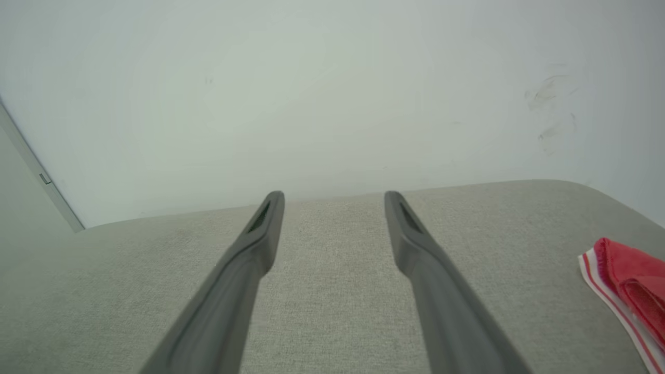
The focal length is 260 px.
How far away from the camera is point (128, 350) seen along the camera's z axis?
25.1 cm

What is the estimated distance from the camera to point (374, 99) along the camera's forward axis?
58.0cm

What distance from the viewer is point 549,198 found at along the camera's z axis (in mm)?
377

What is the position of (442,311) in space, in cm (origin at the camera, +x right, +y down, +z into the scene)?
(2.9, 3.3, 6.6)

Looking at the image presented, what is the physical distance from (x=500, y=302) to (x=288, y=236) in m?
0.273

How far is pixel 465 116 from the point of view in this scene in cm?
57.2

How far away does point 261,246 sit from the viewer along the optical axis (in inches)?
3.17

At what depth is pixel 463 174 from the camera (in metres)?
0.630

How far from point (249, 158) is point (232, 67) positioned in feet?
0.727

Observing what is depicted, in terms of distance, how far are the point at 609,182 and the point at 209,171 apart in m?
1.032

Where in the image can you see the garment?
[631,270]

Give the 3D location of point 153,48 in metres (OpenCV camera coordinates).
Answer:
(-0.426, -0.328, 0.592)

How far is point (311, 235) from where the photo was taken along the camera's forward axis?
38.5 centimetres

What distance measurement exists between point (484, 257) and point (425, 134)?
37.5 cm

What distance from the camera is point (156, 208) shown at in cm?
79.3

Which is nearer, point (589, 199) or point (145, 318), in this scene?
point (145, 318)

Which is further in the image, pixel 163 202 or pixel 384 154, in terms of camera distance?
pixel 163 202

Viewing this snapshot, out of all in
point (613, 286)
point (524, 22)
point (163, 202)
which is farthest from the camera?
point (163, 202)
